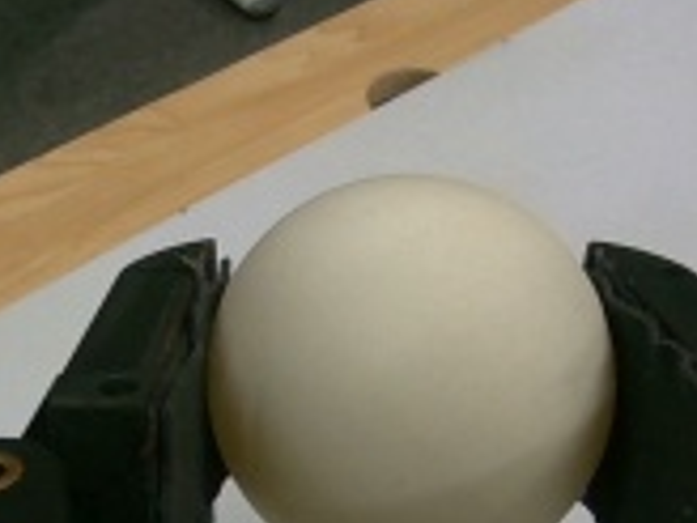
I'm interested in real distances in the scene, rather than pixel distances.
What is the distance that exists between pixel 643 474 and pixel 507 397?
1.5 centimetres

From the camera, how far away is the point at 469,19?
53.3 centimetres

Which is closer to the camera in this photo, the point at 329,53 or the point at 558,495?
the point at 558,495

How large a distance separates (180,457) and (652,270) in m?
0.05

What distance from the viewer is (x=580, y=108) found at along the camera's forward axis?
1.462 feet

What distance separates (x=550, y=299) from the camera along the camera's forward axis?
0.09 m

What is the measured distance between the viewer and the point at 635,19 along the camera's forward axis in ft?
1.64

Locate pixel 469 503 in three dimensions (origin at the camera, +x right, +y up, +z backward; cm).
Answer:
(1.1, -2.2, -8.4)

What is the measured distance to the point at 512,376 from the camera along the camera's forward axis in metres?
0.09

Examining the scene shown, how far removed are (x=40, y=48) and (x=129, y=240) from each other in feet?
4.24

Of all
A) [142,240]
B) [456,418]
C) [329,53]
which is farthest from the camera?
[329,53]

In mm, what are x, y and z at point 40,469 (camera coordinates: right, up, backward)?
(-24, -16, -70)

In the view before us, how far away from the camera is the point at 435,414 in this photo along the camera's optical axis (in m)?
0.08

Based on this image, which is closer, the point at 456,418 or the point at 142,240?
the point at 456,418

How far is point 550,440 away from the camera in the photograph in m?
0.09

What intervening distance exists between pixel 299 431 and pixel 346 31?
18.13 inches

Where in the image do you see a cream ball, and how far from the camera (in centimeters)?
(405,372), 8.3 centimeters

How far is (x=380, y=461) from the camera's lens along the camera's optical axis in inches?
3.27
